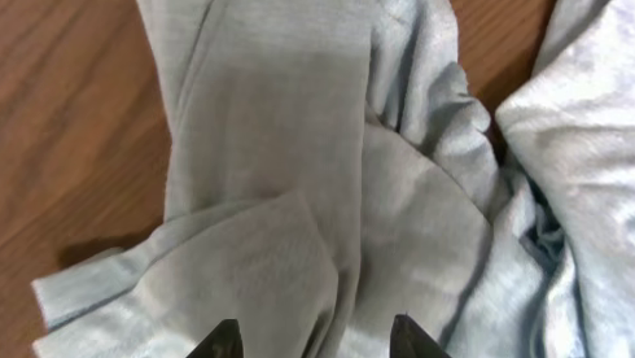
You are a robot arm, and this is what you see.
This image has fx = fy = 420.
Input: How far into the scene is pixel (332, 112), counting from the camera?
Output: 13.7 cm
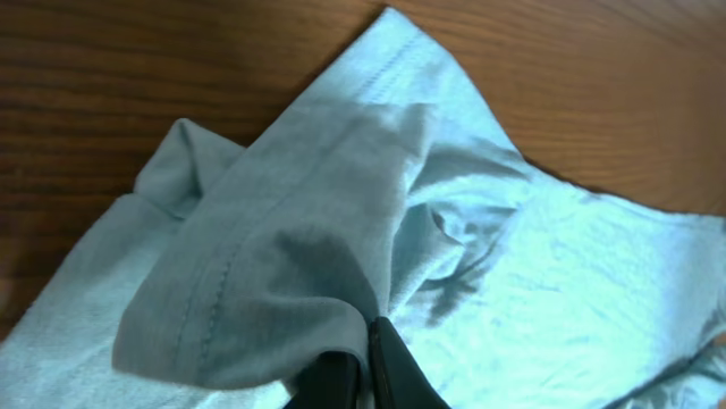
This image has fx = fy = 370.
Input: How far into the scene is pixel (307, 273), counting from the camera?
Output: 11.9 cm
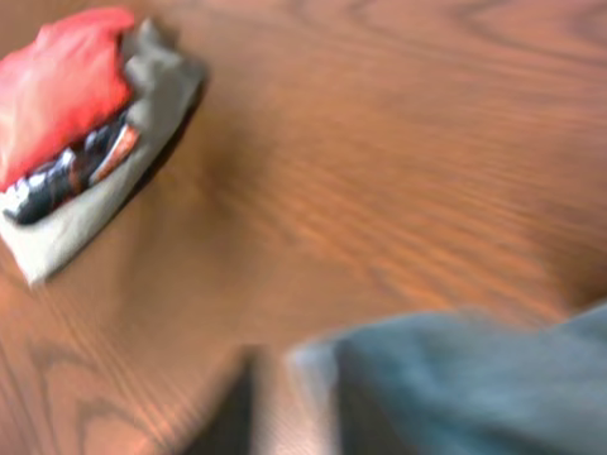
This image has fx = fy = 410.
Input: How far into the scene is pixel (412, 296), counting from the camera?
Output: 27.7 cm
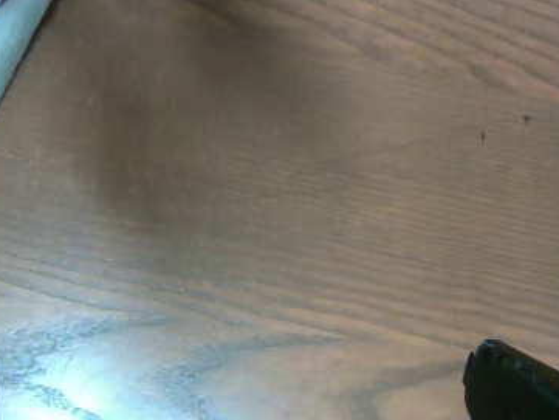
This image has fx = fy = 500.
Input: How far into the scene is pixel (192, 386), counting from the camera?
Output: 29.1 cm
